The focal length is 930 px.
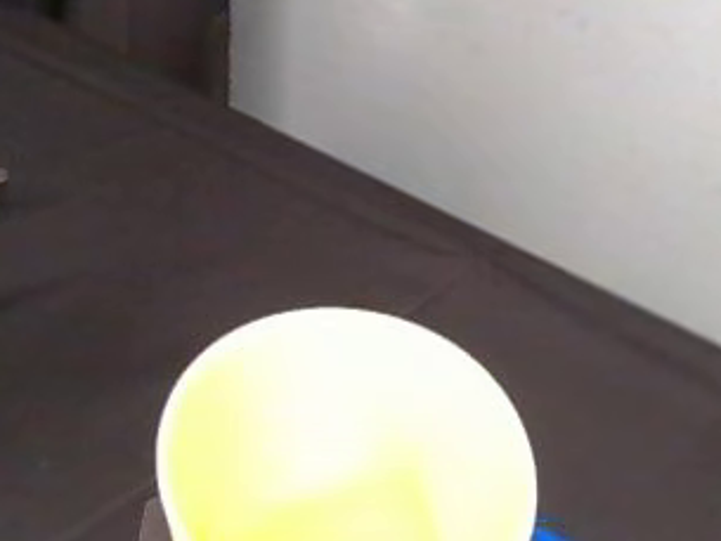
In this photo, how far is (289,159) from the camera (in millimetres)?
637

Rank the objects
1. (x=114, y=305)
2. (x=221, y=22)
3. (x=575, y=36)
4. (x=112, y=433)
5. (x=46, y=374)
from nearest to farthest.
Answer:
(x=112, y=433) → (x=46, y=374) → (x=114, y=305) → (x=575, y=36) → (x=221, y=22)

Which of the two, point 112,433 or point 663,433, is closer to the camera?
point 112,433

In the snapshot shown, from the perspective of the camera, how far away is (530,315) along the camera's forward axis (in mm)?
511

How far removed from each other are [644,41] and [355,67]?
31.7 cm

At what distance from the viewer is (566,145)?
82.5cm

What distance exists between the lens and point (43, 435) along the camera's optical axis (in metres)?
0.41

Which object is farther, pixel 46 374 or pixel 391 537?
pixel 46 374

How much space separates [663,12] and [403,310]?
1.211 ft

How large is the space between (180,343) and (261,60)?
65.3cm

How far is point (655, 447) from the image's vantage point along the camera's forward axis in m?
0.44

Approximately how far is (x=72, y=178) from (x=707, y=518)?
0.42m

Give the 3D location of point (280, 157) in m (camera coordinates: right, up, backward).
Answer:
(-0.056, 0.079, -0.639)

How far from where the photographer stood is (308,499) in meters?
0.18

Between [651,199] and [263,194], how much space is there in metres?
0.36

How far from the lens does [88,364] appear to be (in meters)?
0.45

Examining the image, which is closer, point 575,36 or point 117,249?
point 117,249

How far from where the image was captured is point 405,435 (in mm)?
174

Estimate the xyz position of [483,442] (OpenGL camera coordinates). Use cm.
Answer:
(2.1, -2.9, -16.3)

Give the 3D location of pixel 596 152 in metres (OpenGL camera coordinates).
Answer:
(0.198, 0.101, -0.805)

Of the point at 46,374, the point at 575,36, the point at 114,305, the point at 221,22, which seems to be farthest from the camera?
the point at 221,22

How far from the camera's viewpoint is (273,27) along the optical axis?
1.02 m

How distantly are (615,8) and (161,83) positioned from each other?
0.36 metres
